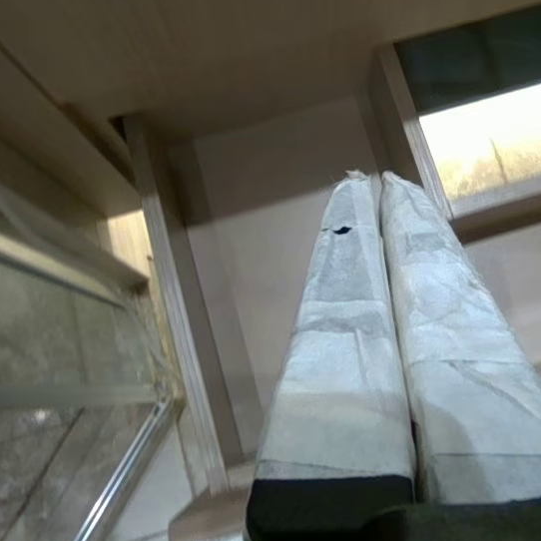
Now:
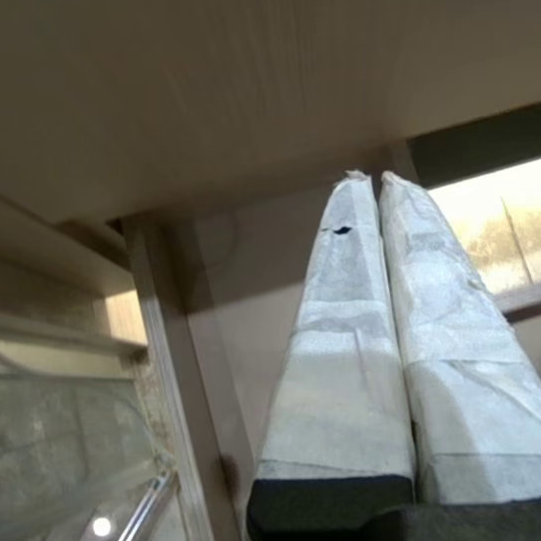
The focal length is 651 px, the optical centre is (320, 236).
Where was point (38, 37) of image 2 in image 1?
out of view
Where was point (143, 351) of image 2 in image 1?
[143, 283]
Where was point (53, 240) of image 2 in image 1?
[60, 124]
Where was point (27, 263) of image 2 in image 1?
[34, 155]
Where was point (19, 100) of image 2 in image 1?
out of view
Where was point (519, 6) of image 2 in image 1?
out of view
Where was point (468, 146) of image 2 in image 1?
[457, 74]
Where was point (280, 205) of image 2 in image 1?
[276, 125]
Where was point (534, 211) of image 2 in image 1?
[521, 134]
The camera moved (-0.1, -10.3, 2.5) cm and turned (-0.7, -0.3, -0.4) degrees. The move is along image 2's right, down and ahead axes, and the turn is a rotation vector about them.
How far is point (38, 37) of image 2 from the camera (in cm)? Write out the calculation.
Match in image 1: out of view, so can't triangulate
Depth by eye ≈ 25.4 cm
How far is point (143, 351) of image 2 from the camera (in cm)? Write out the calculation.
Match in image 1: (143, 283)
Lens distortion: small
With the camera's turn undone = (143, 283) rotated by (0.7, 0.3, 0.4) degrees = (146, 274)
Parallax in y = 274 − 351 = -77 px
Pixels from centre = 274 − 236 = 38 px
Depth = (focal length × move down − pixels from centre × move ahead) / parallax = (651 × (-10.3) − 38 × 2.5) / (-77) = (-6705.3 − 95) / (-77) = -6800.3 / (-77) = 88.3 cm
